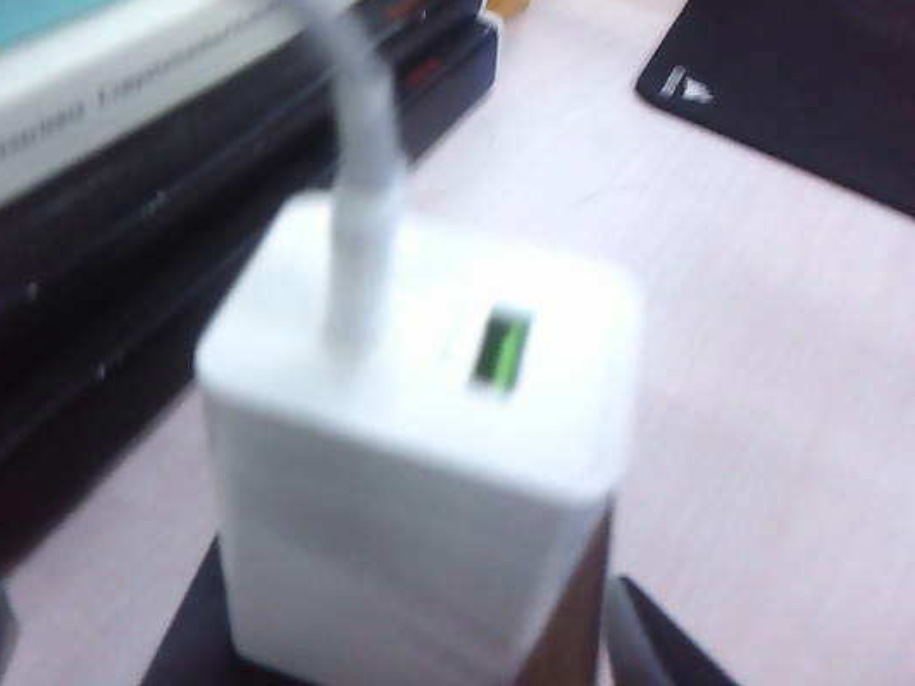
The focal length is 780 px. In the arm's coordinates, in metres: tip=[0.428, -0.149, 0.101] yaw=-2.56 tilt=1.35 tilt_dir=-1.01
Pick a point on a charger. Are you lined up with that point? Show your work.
Charger: at (421, 455)
Where the gripper would land if it went straight down: (301, 587)
Gap right in the image ≈ 0.011 m
Gap up in the image ≈ -0.002 m
Image right, in the arm's axes = (cos(yaw), sin(yaw)) = (cos(-2.56), sin(-2.56)) = (-0.836, -0.549)
Image up, in the arm's axes = (-sin(yaw), cos(yaw)) = (0.549, -0.836)
Move = gap right × image right + gap up × image up = 0.011 × (-0.836, -0.549) + (-0.002) × (0.549, -0.836) = (-0.010, -0.004) m
New position = tip + move = (0.428, -0.149) + (-0.010, -0.004) = (0.418, -0.153) m
Distance to move = √((-0.010)² + (-0.004)²) = 0.011 m
Lined up (within 0.02 m)? 0.011 < 0.02, so yes
